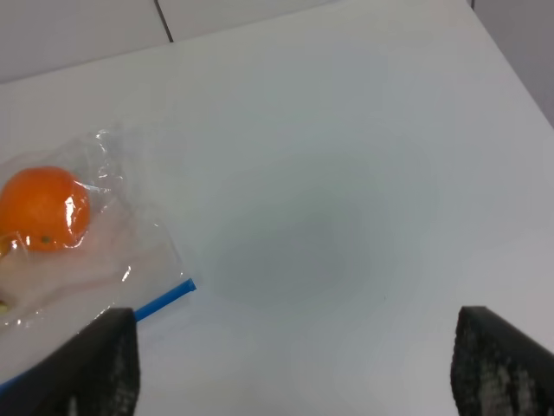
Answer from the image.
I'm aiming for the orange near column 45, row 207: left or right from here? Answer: left
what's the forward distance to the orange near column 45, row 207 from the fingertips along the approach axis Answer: roughly 335 mm
